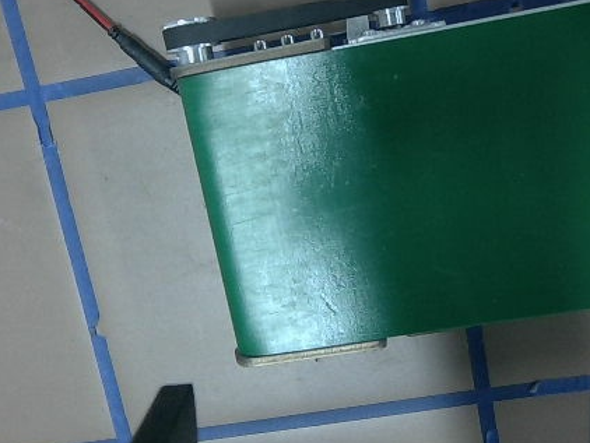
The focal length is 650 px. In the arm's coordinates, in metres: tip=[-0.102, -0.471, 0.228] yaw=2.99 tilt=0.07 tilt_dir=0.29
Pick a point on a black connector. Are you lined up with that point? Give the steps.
Black connector: at (133, 48)
Going straight down, the gripper lands at: (385, 230)
Gap right in the image ≈ -0.147 m
Gap up in the image ≈ 0.095 m
Image right, in the arm's axes = (cos(yaw), sin(yaw)) = (cos(2.99), sin(2.99)) = (-0.989, 0.151)
Image up, in the arm's axes = (-sin(yaw), cos(yaw)) = (-0.151, -0.989)
Move = gap right * image right + gap up * image up = -0.147 * (-0.989, 0.151) + 0.095 * (-0.151, -0.989) = (0.131, -0.116) m
Goal = tip + move = (-0.102, -0.471) + (0.131, -0.116) = (0.029, -0.587) m
Distance to move = sqrt(0.131^2 + (-0.116)^2) = 0.175 m
Lined up (within 0.02 m)? 0.175 >= 0.02, so no
